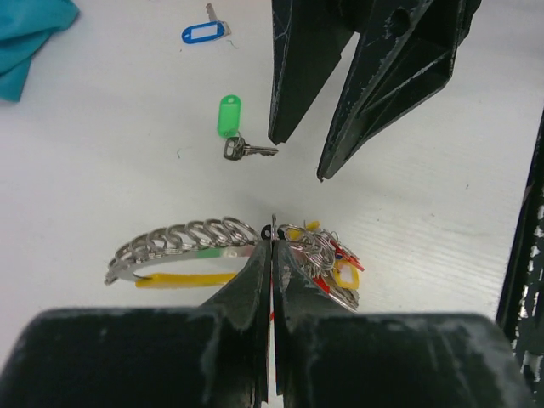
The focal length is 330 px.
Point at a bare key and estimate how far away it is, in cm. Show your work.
Pixel: (236, 148)
Edges: (224, 148), (274, 148)
Span in the image = 274 − 224 = 50 px
Real span ≈ 4.9 cm
Depth = focal length × real span ÷ span in the image = 330 × 4.9 ÷ 50 = 32.3 cm
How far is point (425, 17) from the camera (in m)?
0.136
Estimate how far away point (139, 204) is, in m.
0.318
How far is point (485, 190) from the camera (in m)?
0.279
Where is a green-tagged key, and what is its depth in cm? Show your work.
Pixel: (231, 104)
Edges: (218, 115), (240, 117)
Span in the image = √((240 − 218)² + (117 − 115)²) = 22 px
Real span ≈ 2.2 cm
Depth = focal length × real span ÷ span in the image = 330 × 2.2 ÷ 22 = 33.0 cm
